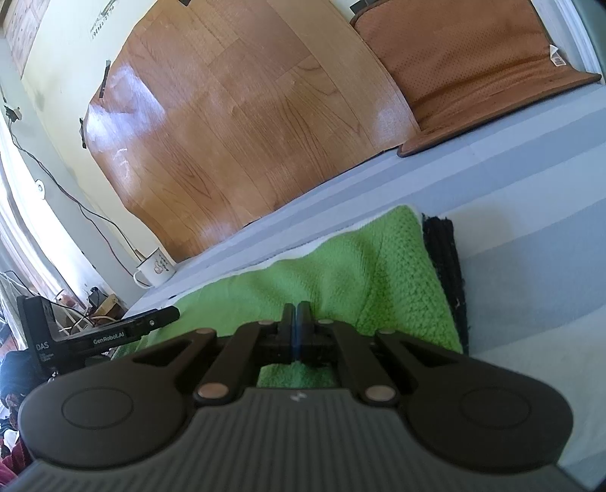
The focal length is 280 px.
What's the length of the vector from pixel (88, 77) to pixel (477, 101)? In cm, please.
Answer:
97.0 centimeters
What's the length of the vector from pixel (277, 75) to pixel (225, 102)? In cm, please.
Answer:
12.8 centimeters
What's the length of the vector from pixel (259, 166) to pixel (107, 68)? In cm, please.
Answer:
53.5 centimeters
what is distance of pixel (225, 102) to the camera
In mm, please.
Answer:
526 millimeters
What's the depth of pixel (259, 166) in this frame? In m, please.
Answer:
0.596 meters
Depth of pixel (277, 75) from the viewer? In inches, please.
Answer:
18.5 inches
